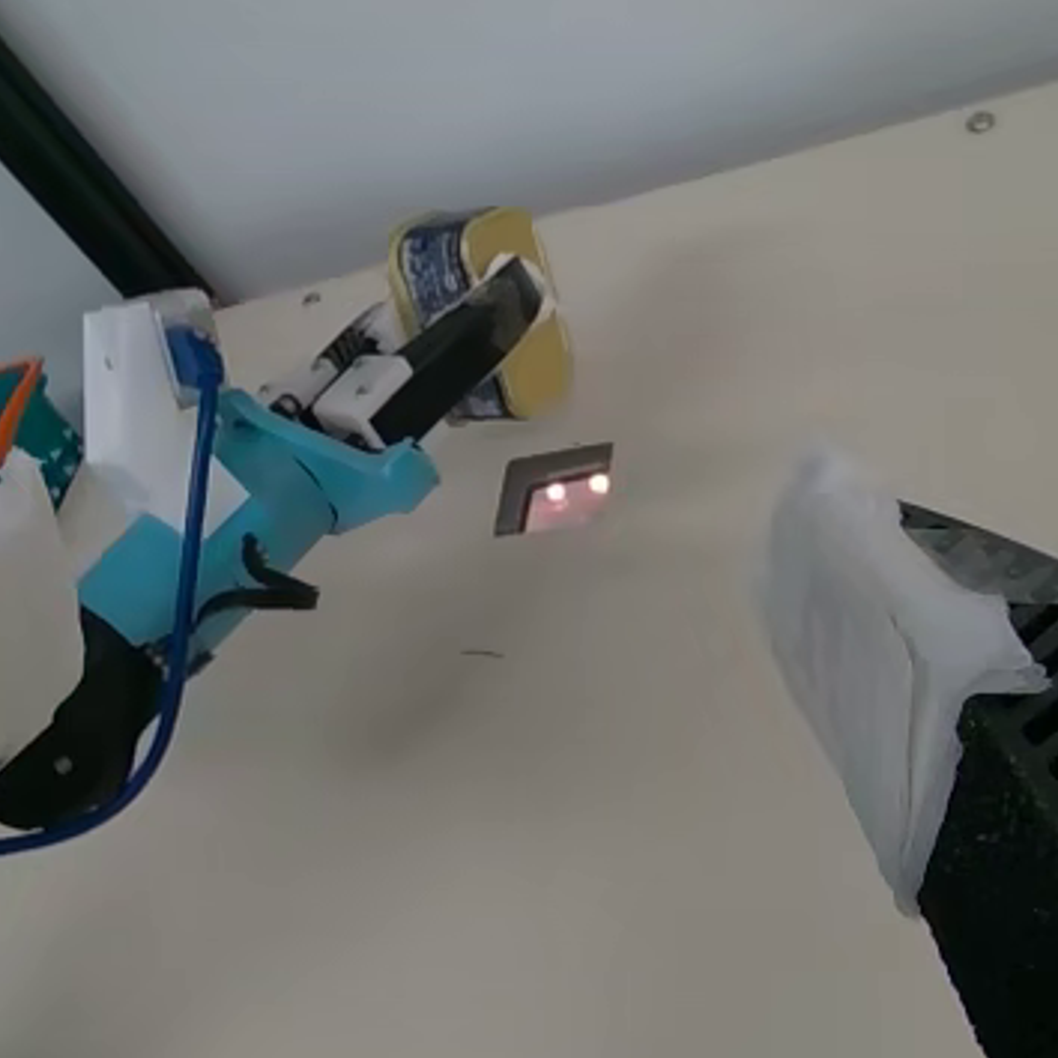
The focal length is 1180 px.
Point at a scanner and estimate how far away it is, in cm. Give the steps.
Location: (554, 488)
Edge pixels: (500, 500), (612, 479)
Apparent span = sqrt((612 - 500)^2 + (500 - 479)^2) = 114 px
Actual span ≈ 6.3 cm
Depth = focal length * actual span / apparent span = 1180 * 6.3 / 114 = 65.2 cm
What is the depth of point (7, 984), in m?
0.598
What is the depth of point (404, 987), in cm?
49.4
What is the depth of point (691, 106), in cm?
72.7
